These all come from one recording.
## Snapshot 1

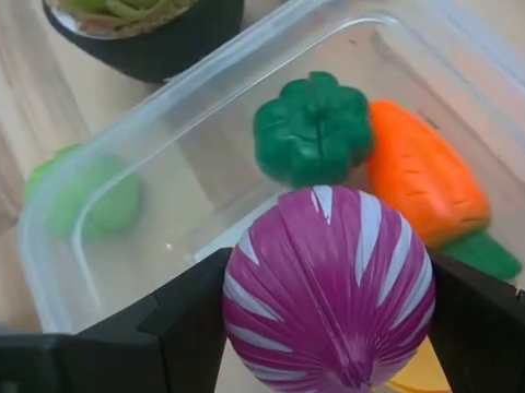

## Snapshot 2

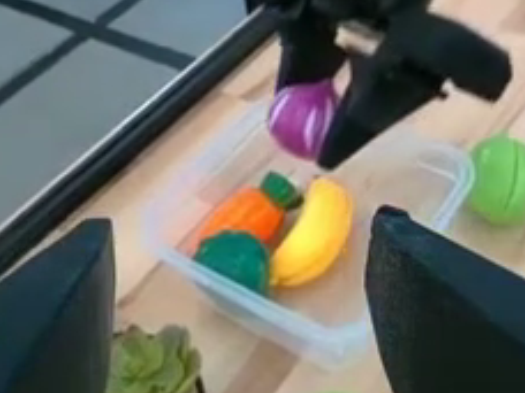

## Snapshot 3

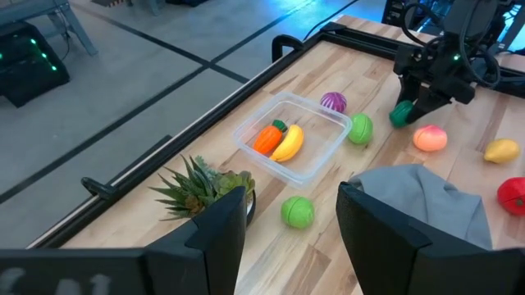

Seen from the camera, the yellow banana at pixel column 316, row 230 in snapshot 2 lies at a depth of 51.2 cm.
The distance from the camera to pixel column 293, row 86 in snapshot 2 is 45.5 cm.
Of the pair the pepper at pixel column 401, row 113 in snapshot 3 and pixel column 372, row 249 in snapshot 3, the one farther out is the pepper at pixel column 401, row 113 in snapshot 3.
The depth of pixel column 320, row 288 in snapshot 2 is 51.9 cm.
